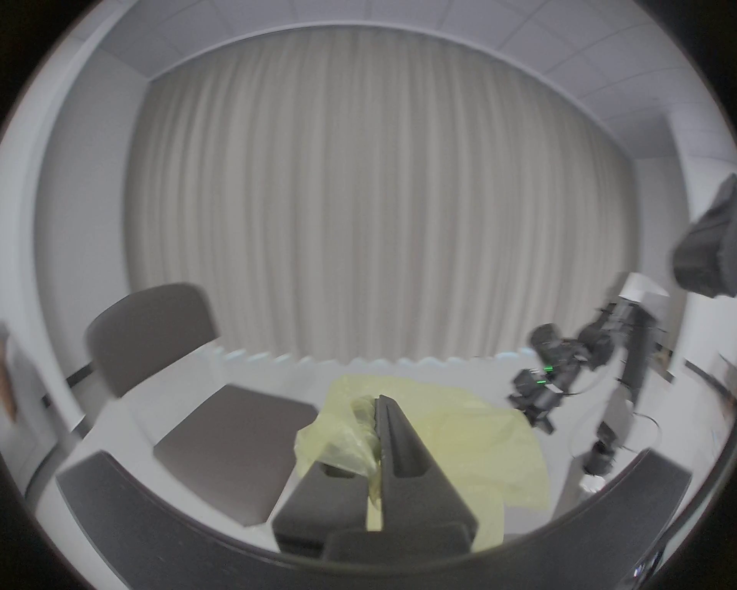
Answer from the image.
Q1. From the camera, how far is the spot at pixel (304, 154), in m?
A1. The depth is 1.12 metres.

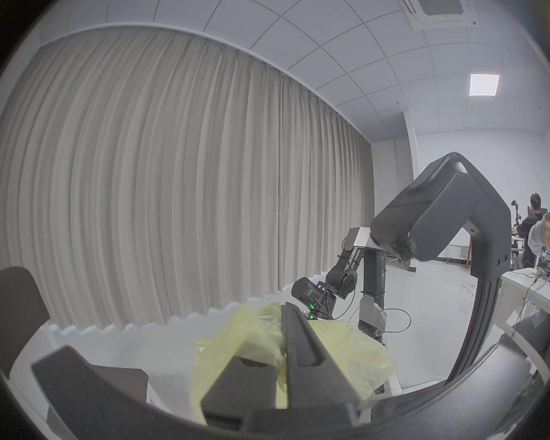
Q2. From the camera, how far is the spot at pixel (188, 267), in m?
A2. The depth is 1.19 metres.

